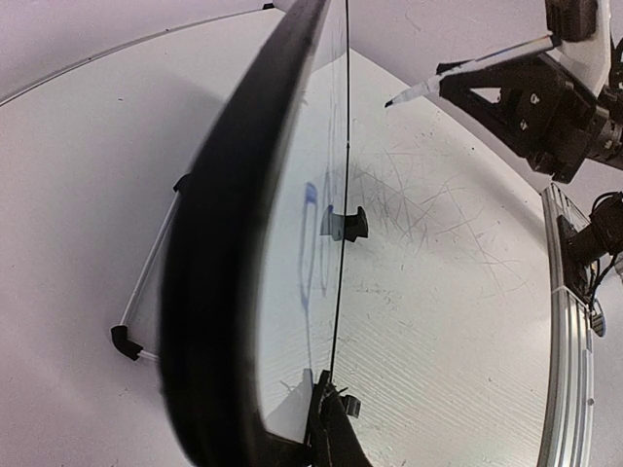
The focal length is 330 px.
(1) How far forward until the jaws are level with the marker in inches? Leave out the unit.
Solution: 5
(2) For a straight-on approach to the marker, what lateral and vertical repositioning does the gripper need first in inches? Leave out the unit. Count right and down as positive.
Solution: 6, -5
